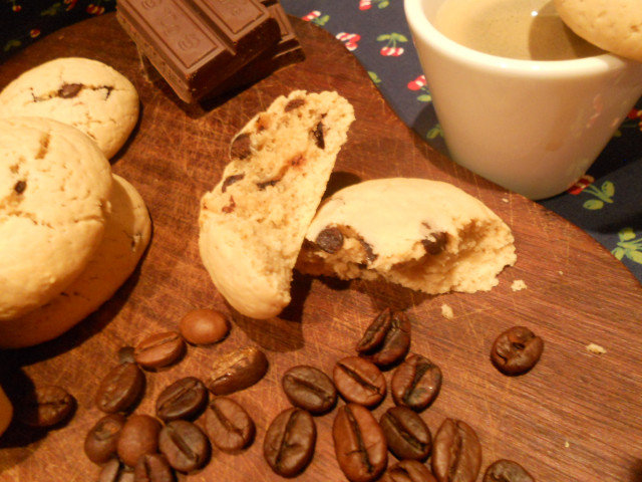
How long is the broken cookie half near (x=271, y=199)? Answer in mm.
approximately 41mm
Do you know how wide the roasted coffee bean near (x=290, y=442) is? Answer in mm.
approximately 8mm
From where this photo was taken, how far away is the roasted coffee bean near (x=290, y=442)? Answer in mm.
approximately 122mm
